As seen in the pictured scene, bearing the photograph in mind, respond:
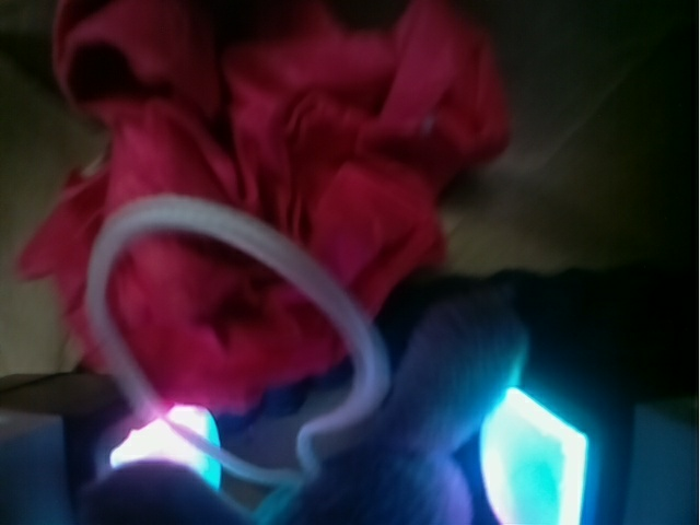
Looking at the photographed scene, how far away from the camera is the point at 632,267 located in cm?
6.2

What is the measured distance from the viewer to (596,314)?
6.4 centimetres

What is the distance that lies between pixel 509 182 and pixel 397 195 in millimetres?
25

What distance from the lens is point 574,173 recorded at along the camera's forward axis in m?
0.059

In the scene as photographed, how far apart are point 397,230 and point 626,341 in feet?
0.165

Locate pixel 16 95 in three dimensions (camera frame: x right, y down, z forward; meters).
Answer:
(-0.076, -0.041, 0.078)

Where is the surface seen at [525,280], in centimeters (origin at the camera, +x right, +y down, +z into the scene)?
(3.5, 0.2, 6.5)

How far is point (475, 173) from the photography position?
2.46 inches

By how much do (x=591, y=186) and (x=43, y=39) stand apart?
11.7 cm

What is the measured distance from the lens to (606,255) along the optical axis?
2.48 inches

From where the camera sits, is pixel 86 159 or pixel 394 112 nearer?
pixel 394 112

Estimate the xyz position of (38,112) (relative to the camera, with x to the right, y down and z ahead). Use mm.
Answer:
(-69, -37, 78)

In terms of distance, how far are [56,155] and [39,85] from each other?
0.018 metres

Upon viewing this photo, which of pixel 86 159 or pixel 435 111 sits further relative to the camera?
pixel 86 159

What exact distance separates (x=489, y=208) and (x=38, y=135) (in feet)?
0.329

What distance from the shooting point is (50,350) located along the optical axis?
78mm

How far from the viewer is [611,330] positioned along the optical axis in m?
0.063

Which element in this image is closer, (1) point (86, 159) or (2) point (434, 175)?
(2) point (434, 175)

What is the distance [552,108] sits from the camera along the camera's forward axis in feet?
0.181

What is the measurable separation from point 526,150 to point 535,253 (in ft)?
0.063

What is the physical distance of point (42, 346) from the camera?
0.256 feet
